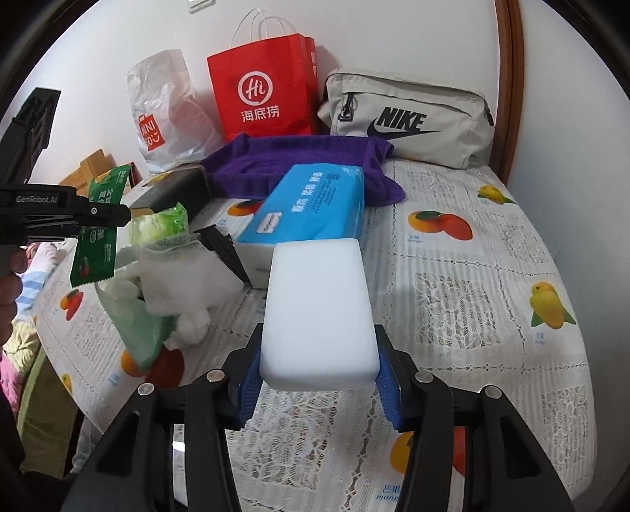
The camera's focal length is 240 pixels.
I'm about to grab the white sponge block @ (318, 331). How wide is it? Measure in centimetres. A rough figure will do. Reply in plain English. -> Roughly 5 centimeters.
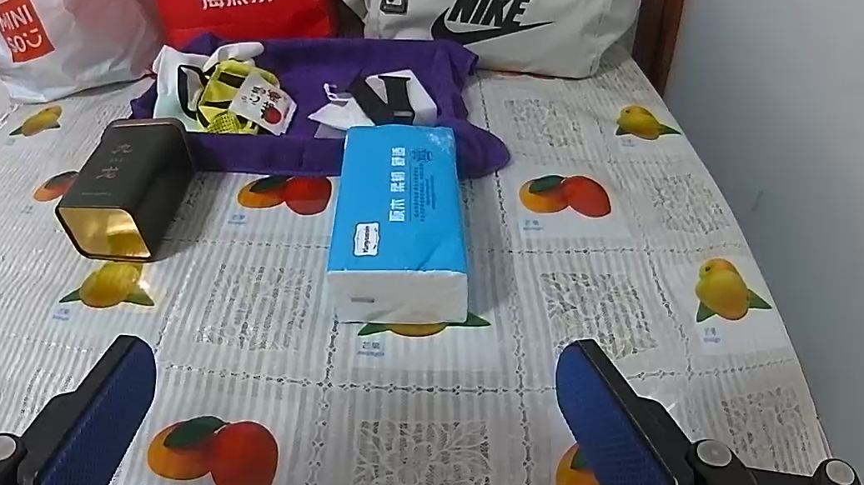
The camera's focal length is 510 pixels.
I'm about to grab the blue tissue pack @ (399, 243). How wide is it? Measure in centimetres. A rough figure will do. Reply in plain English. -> Roughly 8 centimeters.
